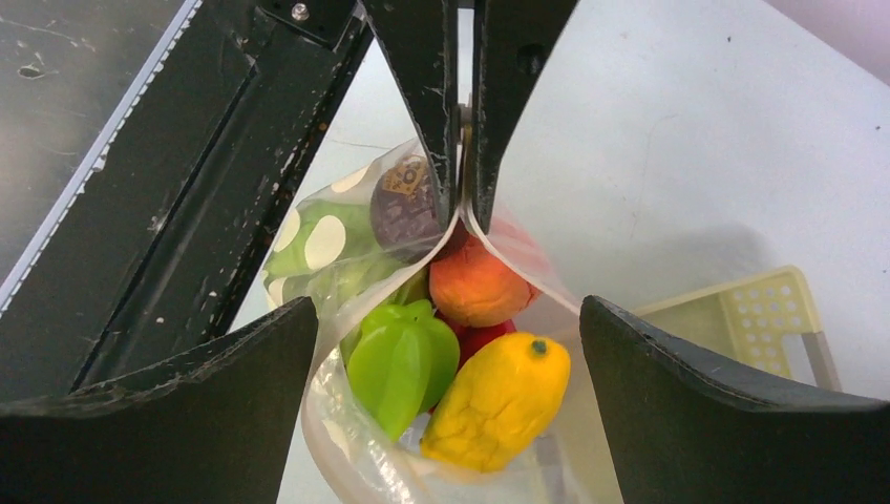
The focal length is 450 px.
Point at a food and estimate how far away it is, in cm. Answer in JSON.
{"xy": [499, 404], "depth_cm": 20.2}
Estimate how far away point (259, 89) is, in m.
0.37
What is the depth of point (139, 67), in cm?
34.8
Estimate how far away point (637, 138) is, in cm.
48.4
